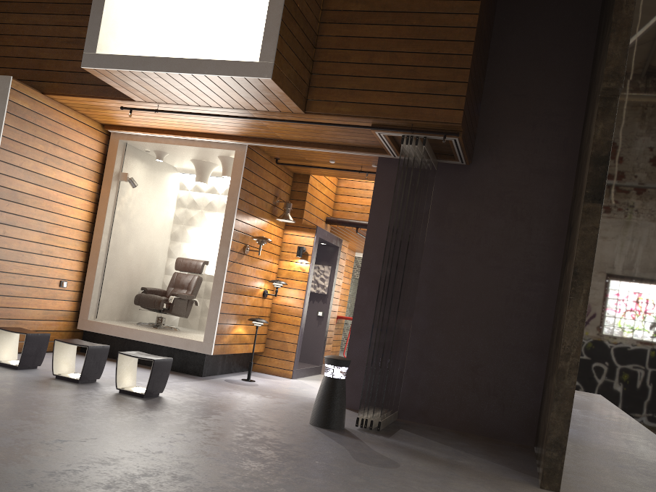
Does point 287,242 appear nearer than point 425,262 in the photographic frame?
No

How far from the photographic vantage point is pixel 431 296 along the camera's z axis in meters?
7.42

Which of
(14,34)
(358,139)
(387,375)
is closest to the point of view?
(387,375)

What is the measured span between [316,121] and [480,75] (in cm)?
188

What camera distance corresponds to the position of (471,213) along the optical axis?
24.3 feet

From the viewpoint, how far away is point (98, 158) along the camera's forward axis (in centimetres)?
868

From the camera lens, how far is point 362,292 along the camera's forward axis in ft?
25.1

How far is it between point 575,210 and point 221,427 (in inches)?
151

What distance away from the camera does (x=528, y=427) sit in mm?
6913

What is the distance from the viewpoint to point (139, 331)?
8.29 metres

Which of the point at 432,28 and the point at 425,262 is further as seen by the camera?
the point at 425,262

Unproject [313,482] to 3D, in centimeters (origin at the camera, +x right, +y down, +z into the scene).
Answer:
(-9, 156, 414)

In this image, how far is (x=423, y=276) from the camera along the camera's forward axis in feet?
24.5

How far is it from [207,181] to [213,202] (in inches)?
29.9

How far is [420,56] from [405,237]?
1.78 metres

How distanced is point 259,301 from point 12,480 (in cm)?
593

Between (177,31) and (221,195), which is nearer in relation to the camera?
(177,31)

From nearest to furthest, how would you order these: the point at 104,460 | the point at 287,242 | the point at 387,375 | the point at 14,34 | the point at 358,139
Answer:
the point at 104,460
the point at 387,375
the point at 358,139
the point at 14,34
the point at 287,242

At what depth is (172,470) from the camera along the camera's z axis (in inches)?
155

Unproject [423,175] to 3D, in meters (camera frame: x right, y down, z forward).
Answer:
(0.99, -0.73, 6.67)

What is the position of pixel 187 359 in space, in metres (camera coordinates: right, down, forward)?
(-1.81, 1.48, 8.25)

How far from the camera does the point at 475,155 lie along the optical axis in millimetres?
7495

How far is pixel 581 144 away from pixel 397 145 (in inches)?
78.0
